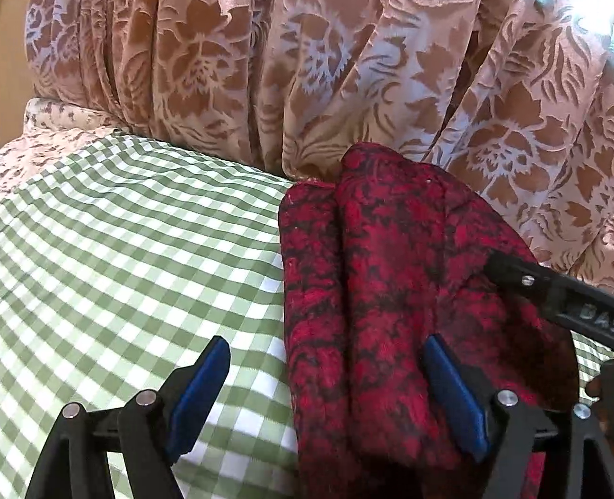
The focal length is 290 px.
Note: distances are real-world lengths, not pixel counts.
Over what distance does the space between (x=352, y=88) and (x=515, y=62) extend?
0.229 meters

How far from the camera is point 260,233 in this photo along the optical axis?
296mm

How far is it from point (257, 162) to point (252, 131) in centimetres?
5.1

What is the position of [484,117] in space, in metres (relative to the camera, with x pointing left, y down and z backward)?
(-0.240, -0.187, -0.319)

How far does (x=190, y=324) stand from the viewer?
7.90 inches

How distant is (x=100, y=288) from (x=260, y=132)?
0.299 m

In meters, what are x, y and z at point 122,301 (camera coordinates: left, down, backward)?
(0.151, 0.040, -0.201)

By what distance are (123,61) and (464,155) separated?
55.5cm

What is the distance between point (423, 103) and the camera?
0.295m

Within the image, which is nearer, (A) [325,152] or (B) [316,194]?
(B) [316,194]

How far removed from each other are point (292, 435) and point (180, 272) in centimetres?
16.2

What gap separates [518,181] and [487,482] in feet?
1.403

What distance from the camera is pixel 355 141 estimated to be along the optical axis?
370mm

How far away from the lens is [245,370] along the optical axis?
180 millimetres

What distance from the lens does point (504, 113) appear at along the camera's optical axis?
29.3cm

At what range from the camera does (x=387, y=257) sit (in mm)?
133

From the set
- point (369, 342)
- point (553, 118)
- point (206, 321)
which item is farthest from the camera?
point (553, 118)

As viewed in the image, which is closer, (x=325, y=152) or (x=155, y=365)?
(x=155, y=365)

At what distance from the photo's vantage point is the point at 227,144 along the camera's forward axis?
420mm

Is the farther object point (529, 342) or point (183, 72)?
point (183, 72)

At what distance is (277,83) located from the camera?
0.330m

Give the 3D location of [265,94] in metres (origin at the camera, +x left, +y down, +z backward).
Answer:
(0.058, -0.206, -0.348)

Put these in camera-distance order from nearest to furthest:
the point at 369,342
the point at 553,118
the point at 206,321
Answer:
1. the point at 369,342
2. the point at 206,321
3. the point at 553,118
